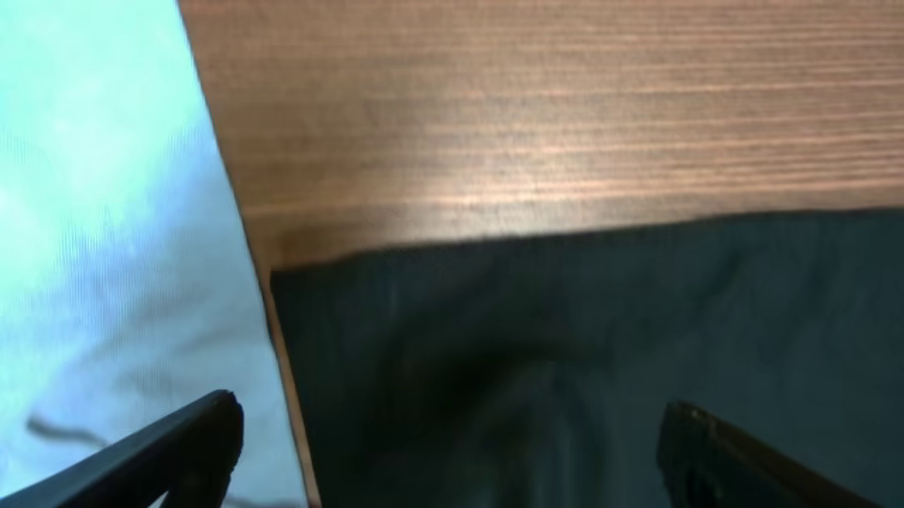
The black garment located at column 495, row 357 on the left side of the tool? Write 1 for yes and 0 for no. Answer: 0
Depth of the black garment from the viewer, in metres? No need to be exact. Just the number. Answer: 0.18
